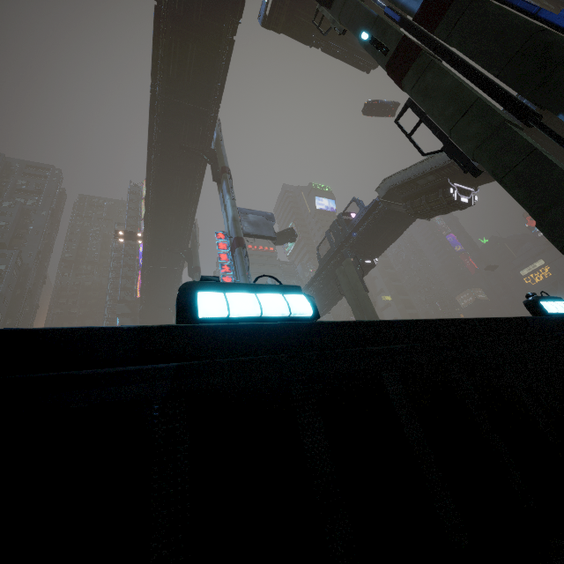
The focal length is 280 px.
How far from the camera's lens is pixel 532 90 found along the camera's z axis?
5.25m

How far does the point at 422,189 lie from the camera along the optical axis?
2173cm

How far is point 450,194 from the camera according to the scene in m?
20.5

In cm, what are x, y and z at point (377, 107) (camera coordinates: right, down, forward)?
(1144, -2094, 3375)

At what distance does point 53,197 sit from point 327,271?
7133 centimetres

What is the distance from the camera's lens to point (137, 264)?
58750 mm

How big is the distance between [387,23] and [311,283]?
26.5 meters

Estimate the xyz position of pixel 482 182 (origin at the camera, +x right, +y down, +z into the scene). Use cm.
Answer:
(1512, -748, 2127)

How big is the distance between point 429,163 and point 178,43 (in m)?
21.1

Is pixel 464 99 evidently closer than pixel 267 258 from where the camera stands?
Yes

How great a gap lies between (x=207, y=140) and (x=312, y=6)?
1389 cm

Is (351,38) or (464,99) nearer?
(464,99)

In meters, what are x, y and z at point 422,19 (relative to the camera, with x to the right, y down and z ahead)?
(3.70, -6.90, 7.42)

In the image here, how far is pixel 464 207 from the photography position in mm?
21375

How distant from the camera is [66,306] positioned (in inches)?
3036

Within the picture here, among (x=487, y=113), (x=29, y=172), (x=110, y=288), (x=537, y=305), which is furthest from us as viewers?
(x=29, y=172)

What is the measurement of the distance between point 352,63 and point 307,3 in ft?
21.9

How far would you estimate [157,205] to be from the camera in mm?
33250

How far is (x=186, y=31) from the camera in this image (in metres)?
21.1

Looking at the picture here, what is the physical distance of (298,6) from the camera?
2134cm

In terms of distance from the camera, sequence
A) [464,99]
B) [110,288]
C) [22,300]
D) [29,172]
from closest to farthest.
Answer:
[464,99]
[22,300]
[110,288]
[29,172]

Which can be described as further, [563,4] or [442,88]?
[563,4]

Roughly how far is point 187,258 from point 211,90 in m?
21.0
